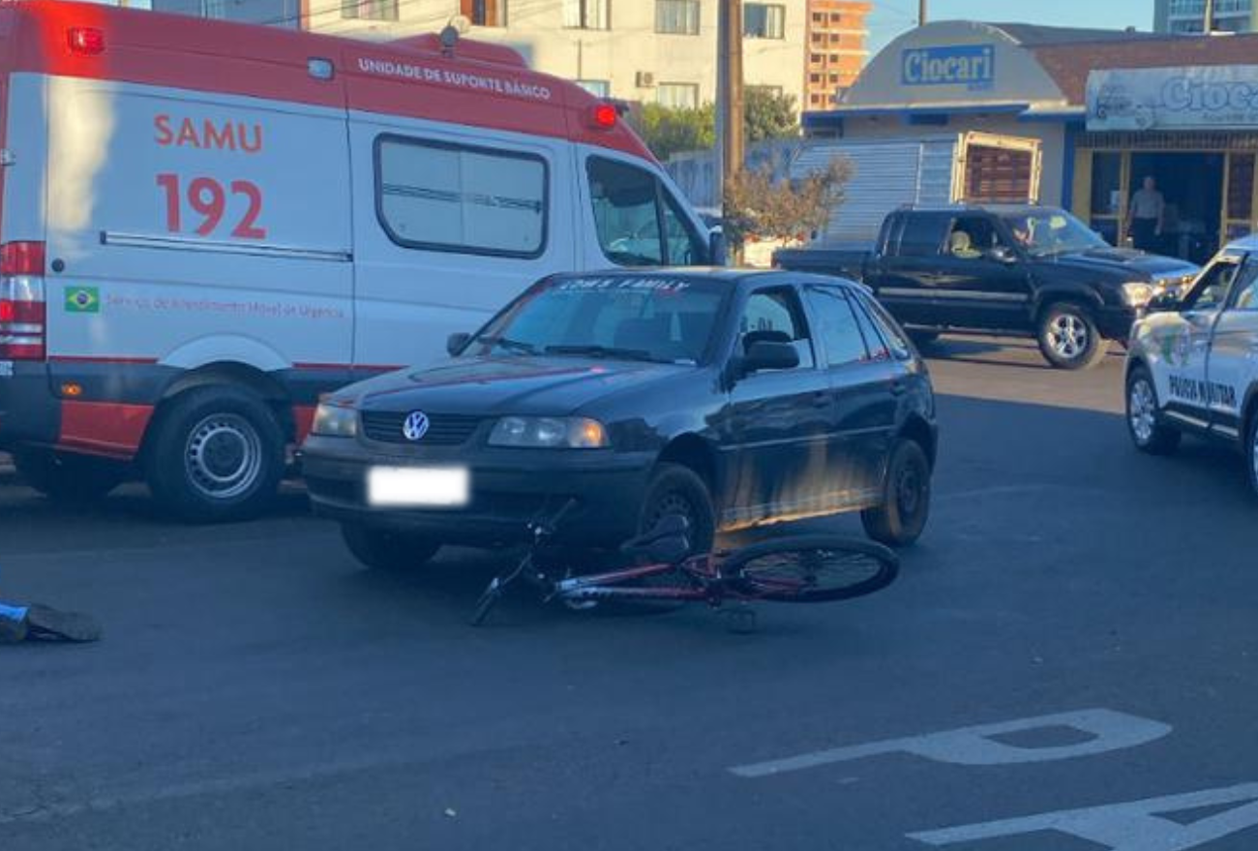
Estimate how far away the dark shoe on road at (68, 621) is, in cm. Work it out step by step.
Opposite edges: (26, 621), (101, 629)
Actual size ≈ 29.9 cm
Apparent size = √((101 − 26)² + (629 − 621)²) = 75 px
Focal length ≈ 1910 px
Depth = focal length × actual size ÷ apparent size = 1910 × 29.9 ÷ 75 = 761.5 cm
